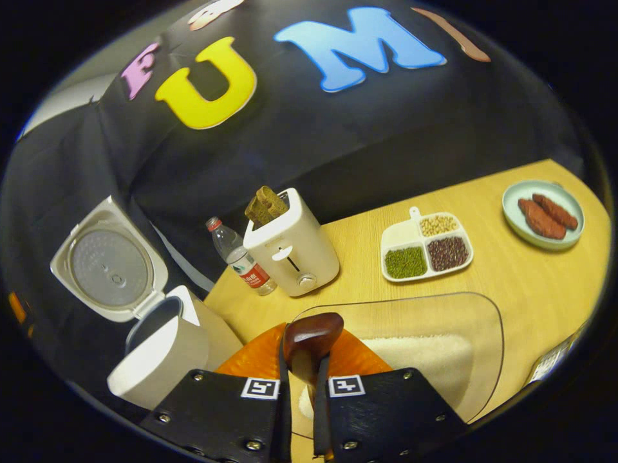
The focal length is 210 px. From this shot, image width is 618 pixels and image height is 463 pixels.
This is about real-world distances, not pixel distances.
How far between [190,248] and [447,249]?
2.428ft

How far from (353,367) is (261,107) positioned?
0.540m

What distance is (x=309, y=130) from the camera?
16.53 inches

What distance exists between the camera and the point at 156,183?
0.543m

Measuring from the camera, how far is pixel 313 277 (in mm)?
356

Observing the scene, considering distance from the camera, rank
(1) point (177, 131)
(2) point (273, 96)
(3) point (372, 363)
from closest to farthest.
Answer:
(3) point (372, 363) → (2) point (273, 96) → (1) point (177, 131)

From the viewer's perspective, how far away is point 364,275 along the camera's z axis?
1.142 ft

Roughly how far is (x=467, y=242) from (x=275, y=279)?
339 millimetres

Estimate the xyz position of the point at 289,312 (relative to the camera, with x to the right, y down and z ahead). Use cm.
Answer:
(-3.6, 17.5, 36.2)

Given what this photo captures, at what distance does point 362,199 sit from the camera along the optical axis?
499 mm

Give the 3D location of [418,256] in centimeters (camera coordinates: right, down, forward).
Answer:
(18.1, 4.5, 30.4)

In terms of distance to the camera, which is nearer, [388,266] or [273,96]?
[388,266]

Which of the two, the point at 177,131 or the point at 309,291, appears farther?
the point at 177,131

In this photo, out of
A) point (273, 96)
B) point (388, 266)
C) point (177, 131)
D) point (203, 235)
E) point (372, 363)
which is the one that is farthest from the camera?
point (203, 235)

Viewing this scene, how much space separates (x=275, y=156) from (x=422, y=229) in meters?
0.381

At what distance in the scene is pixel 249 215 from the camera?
0.357 m

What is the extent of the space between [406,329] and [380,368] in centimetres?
17.5

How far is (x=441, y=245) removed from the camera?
291 mm

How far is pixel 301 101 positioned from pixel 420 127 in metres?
0.273

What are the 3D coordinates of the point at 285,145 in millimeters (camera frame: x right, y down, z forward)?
(-55, -235, 451)

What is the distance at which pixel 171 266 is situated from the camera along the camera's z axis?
0.635 meters

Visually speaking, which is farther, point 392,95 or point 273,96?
point 273,96

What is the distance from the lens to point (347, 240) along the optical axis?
46.0cm
